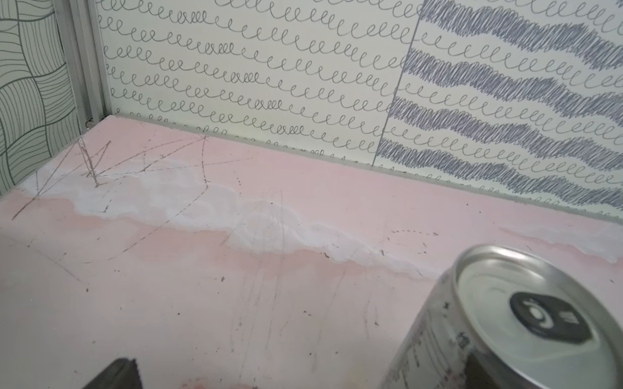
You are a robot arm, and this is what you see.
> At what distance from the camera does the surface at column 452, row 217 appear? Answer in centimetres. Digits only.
40.1
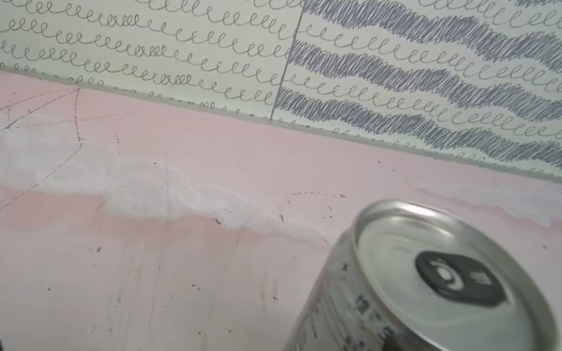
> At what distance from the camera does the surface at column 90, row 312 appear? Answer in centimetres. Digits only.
22.9
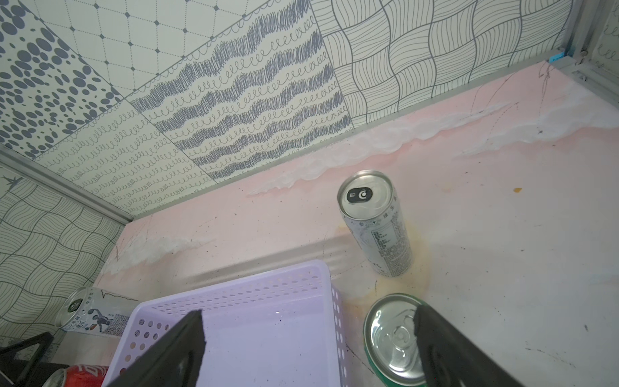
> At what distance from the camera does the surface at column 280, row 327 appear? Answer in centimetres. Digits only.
32.8
